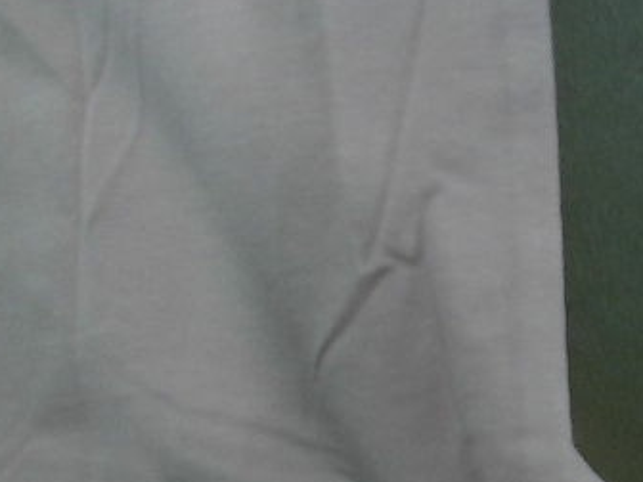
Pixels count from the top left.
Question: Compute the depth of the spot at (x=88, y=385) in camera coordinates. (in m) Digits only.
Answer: 0.201

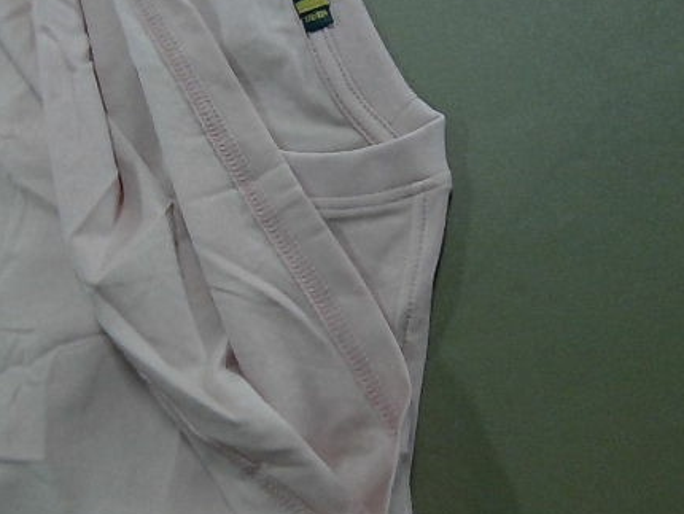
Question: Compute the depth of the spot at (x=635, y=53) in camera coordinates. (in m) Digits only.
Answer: 0.238

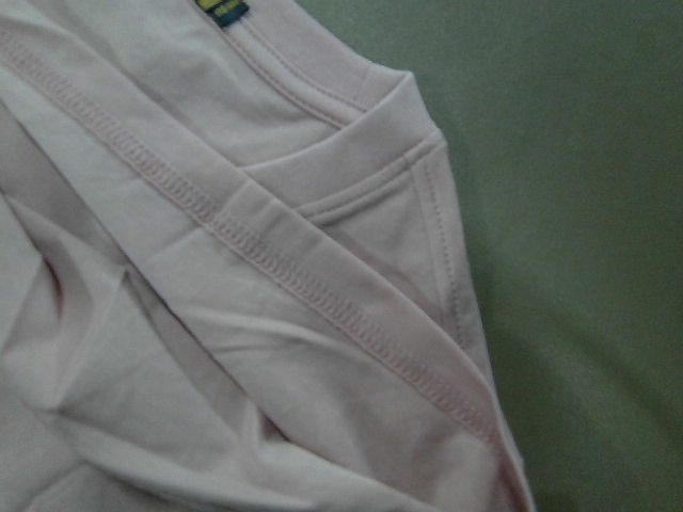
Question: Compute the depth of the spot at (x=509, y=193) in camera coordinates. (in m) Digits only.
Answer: 0.147

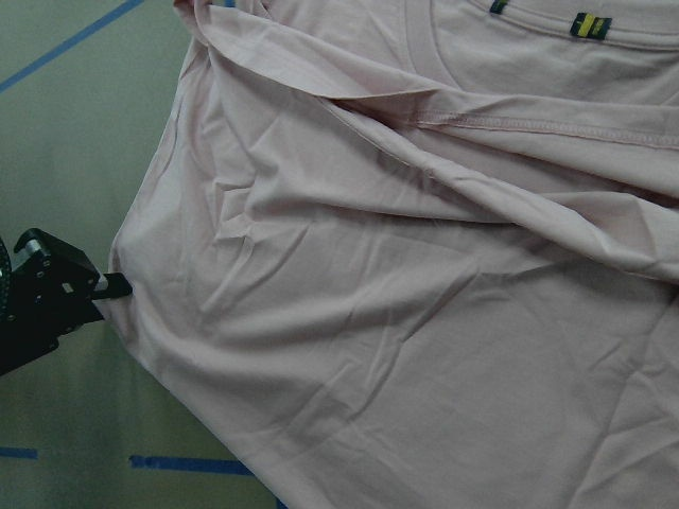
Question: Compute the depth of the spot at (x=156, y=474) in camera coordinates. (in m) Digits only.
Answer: 0.391

